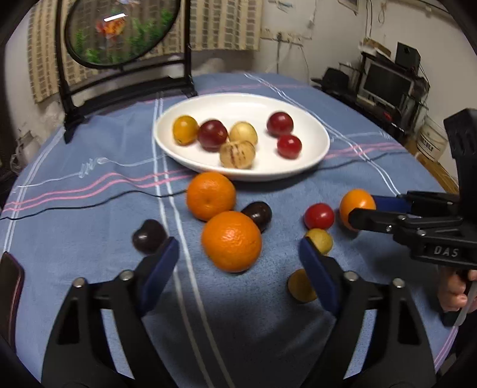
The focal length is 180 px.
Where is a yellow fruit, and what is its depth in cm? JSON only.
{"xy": [322, 240], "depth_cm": 13.4}
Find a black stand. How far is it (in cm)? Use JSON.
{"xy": [133, 90], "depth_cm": 35.3}
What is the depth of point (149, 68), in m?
0.336
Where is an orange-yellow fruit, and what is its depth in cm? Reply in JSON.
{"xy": [231, 236], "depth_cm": 11.4}
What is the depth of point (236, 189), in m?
0.194
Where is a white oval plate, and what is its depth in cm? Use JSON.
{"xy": [231, 108], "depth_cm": 32.6}
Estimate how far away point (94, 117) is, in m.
0.341
